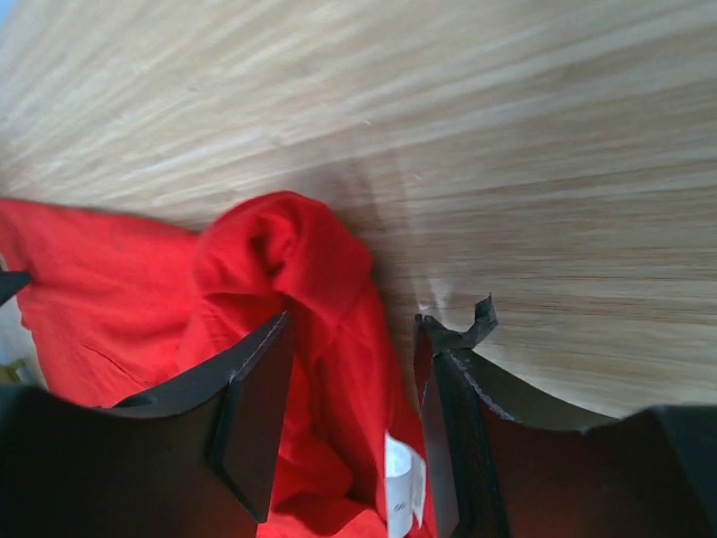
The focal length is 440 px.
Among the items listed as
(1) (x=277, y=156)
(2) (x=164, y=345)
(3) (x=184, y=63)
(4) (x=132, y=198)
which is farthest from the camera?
(2) (x=164, y=345)

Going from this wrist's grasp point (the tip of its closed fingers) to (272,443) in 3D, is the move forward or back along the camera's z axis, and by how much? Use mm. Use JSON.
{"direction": "back", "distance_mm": 36}

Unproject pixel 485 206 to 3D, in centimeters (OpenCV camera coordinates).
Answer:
(3.8, -1.9, 13.3)

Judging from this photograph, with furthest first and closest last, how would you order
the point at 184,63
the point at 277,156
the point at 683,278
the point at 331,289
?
1. the point at 184,63
2. the point at 277,156
3. the point at 331,289
4. the point at 683,278

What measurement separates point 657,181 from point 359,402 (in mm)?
124

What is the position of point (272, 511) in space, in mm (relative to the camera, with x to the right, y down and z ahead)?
(-34, 94, 168)

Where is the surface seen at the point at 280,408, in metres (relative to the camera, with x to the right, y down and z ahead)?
(-0.022, 0.039, 0.122)

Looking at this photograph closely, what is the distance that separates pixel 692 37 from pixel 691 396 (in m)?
0.086

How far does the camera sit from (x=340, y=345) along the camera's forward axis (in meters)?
0.170

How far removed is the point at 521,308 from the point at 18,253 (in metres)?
0.556

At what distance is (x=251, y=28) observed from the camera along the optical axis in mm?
171

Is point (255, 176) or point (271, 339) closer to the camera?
point (271, 339)

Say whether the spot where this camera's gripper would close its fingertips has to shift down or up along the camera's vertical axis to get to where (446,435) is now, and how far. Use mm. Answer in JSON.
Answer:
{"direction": "down", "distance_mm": 20}

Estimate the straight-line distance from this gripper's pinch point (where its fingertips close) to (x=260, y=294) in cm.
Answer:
3.3

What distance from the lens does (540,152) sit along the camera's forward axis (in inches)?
4.67

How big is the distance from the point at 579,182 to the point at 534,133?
1.8 cm

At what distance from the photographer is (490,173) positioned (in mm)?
129

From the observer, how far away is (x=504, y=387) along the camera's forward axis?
86mm

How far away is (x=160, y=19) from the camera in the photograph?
0.673ft

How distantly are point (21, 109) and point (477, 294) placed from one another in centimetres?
40.5

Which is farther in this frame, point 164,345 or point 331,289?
point 164,345

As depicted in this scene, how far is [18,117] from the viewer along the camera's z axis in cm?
36.5

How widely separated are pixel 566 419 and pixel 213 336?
0.126 metres

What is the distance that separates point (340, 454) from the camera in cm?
19.6

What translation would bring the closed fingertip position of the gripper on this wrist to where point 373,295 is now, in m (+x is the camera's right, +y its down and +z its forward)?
(0.008, -0.008, 0.013)

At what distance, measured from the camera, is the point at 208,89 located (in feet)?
0.650

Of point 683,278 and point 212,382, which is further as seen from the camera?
point 683,278
